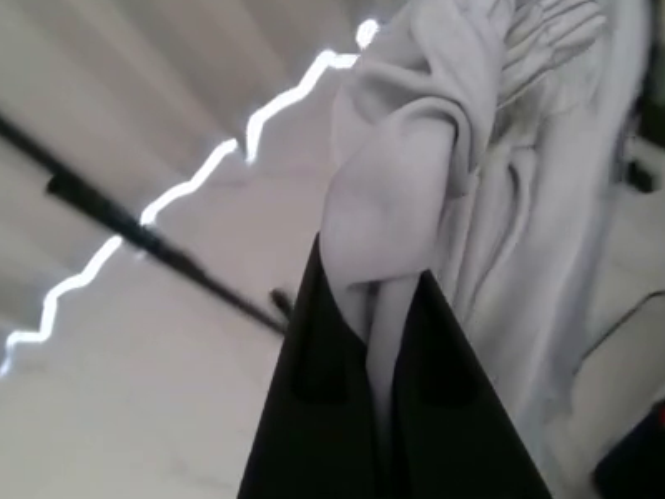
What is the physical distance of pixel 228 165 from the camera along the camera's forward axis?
4.988 feet

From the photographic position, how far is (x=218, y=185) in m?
1.506

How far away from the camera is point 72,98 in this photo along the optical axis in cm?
120.6

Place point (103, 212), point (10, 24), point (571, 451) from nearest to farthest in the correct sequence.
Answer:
point (103, 212)
point (571, 451)
point (10, 24)

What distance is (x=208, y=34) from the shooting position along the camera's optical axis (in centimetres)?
129.0

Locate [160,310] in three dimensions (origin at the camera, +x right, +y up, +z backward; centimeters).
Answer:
(-45.2, -15.9, -139.8)

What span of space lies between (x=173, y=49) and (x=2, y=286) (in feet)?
2.580

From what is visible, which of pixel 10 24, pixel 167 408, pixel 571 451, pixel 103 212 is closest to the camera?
pixel 103 212

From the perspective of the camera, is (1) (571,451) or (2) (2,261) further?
(2) (2,261)

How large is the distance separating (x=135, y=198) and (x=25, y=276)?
366 mm

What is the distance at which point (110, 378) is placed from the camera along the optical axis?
1.364m

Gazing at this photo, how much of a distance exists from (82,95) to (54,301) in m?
0.635

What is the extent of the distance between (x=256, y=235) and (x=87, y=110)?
1.643 feet

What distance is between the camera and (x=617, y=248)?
107.5 centimetres

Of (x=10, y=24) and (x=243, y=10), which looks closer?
(x=10, y=24)

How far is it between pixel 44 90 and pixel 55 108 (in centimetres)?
5.2

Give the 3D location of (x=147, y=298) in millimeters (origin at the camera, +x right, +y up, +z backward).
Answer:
(-498, -132, -1428)

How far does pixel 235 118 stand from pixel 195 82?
16.7cm

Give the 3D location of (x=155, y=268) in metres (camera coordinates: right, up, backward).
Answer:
(-0.486, -0.053, -1.461)

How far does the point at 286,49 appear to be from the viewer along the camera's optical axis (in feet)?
4.706

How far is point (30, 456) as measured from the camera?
4.420 feet

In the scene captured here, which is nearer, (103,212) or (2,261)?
(103,212)

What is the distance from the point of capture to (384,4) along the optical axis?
148.3 cm
